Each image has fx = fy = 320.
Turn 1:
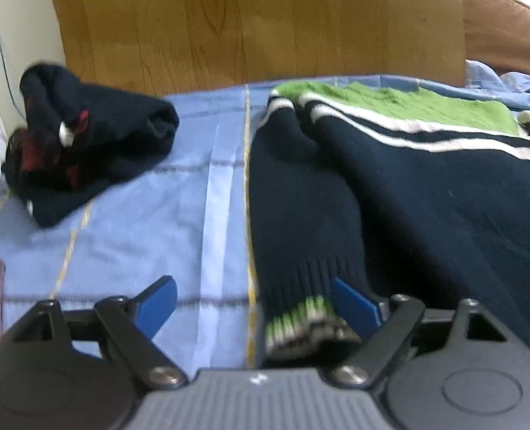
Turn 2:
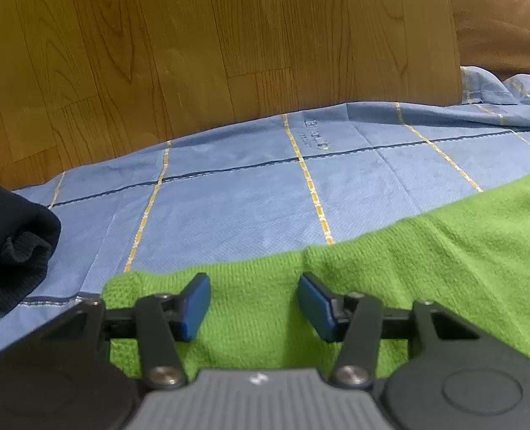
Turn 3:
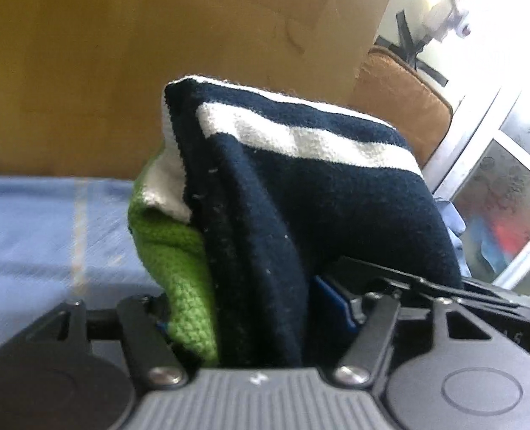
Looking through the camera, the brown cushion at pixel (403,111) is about 17.6in away.
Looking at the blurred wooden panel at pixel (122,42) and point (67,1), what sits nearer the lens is point (67,1).
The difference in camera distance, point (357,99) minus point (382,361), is 12.7in.
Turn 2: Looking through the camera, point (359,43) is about 14.8in away.
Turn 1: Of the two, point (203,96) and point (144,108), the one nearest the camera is point (144,108).
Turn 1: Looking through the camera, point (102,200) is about 11.0in away.
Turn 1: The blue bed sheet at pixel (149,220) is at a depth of 10.1in.
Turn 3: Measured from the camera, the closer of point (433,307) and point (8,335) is point (433,307).
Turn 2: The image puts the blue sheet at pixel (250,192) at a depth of 11.6in.
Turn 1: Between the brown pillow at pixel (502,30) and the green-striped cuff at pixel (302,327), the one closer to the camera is the green-striped cuff.
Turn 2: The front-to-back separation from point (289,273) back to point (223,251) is 3.0in.
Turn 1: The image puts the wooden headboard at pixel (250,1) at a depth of 16.5in.
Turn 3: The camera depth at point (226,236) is 4.1in.
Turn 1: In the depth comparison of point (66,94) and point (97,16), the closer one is point (66,94).
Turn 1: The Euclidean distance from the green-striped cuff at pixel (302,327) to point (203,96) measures 16.5in.
